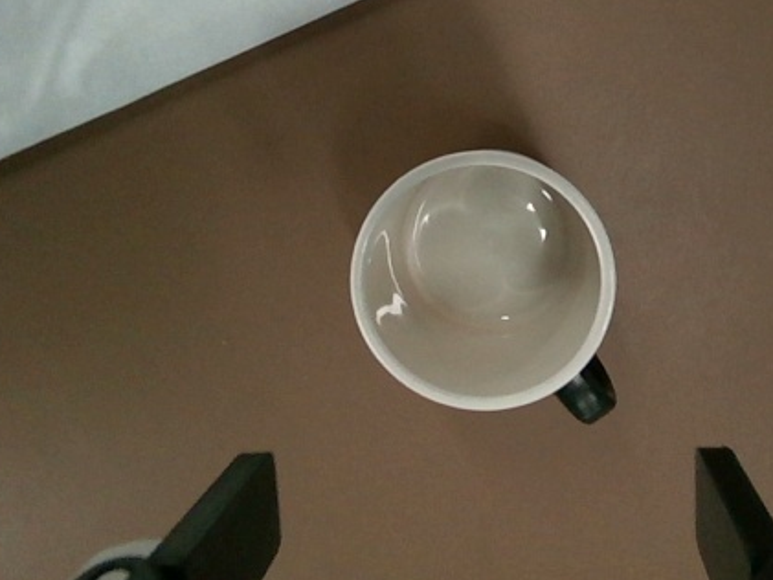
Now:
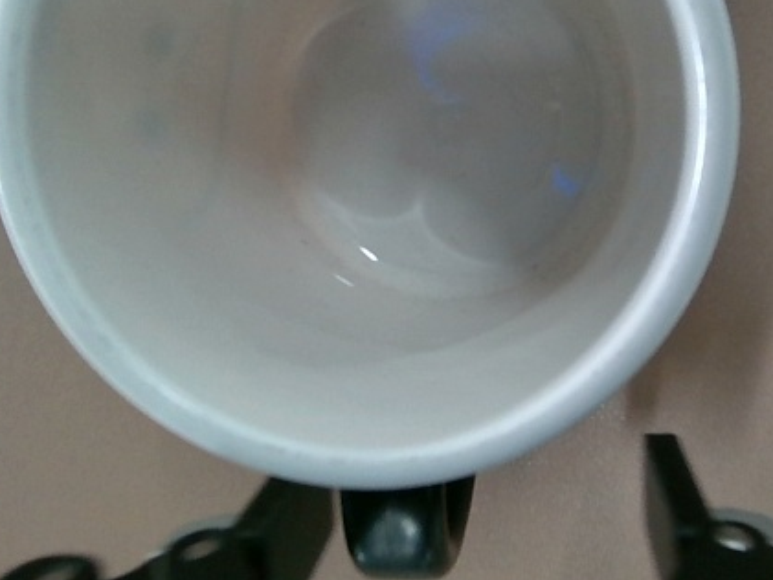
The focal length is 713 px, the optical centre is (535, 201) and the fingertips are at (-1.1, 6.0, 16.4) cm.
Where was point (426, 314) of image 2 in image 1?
[544, 323]
